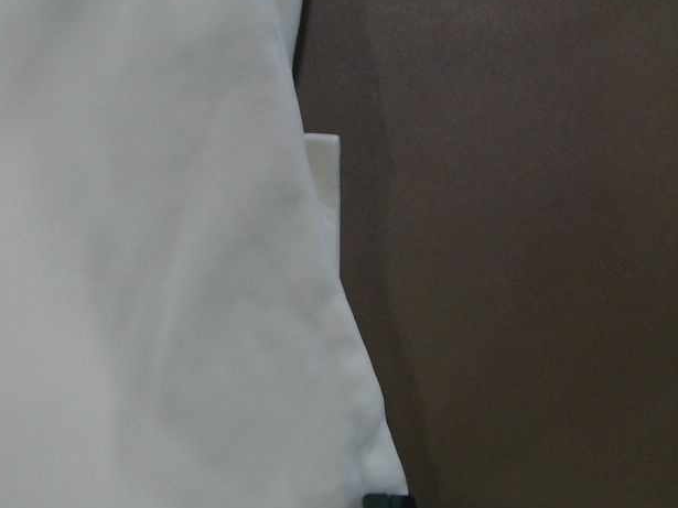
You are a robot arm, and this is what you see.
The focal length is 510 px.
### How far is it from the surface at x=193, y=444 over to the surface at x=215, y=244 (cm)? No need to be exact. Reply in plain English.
From the surface at x=193, y=444 to the surface at x=215, y=244 it is 6 centimetres.

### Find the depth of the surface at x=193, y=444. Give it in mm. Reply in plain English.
The surface at x=193, y=444 appears at a camera distance of 163 millimetres.

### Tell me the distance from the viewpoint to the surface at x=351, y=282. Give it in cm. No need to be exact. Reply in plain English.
The estimated depth of the surface at x=351, y=282 from the camera is 16 centimetres.

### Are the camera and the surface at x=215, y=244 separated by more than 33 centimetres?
nope

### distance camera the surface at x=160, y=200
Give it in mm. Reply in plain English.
The camera sees the surface at x=160, y=200 at a depth of 166 millimetres.

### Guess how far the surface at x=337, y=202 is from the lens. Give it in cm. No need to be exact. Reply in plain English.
The camera is separated from the surface at x=337, y=202 by 16 centimetres.

